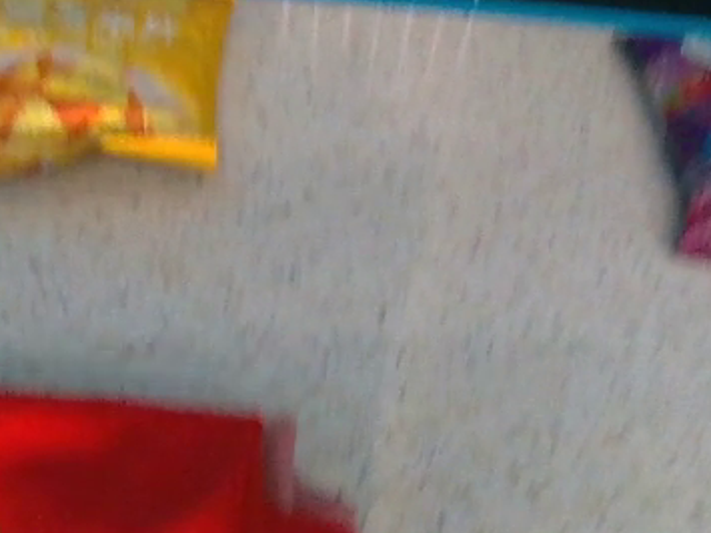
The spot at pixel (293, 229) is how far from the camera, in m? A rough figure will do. 0.31 metres
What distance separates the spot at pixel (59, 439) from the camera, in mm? 195 millimetres
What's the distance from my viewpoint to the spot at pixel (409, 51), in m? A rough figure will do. 0.40 metres
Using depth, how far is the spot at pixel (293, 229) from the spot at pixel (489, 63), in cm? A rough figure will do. 16 centimetres
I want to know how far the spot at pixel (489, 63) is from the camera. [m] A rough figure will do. 0.40 metres
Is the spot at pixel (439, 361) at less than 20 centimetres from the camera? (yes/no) no
